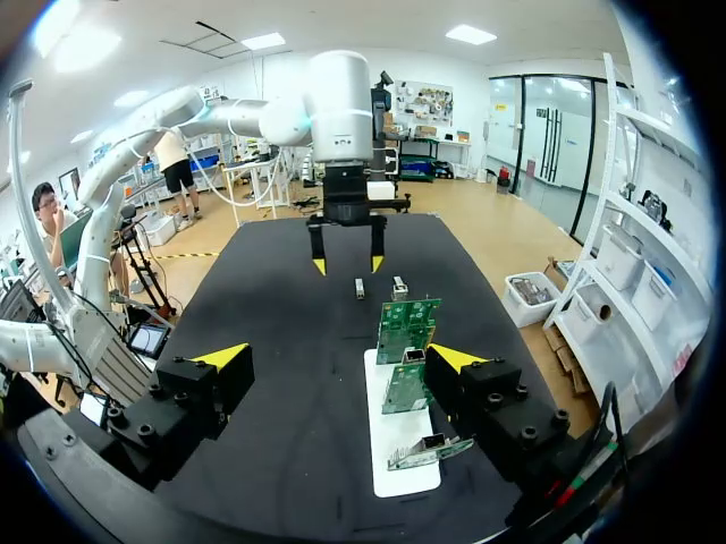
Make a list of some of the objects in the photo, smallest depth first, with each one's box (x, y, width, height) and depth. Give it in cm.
- green circuit board: [382, 363, 50, 52], 20.8 cm
- green circuit board: [377, 299, 64, 66], 26.0 cm
- white plastic bin: [503, 272, 57, 56], 115.0 cm
- white plastic bin: [142, 212, 34, 35], 222.2 cm
- white pegboard: [392, 80, 62, 46], 313.6 cm
- cardboard box: [415, 125, 22, 13], 336.7 cm

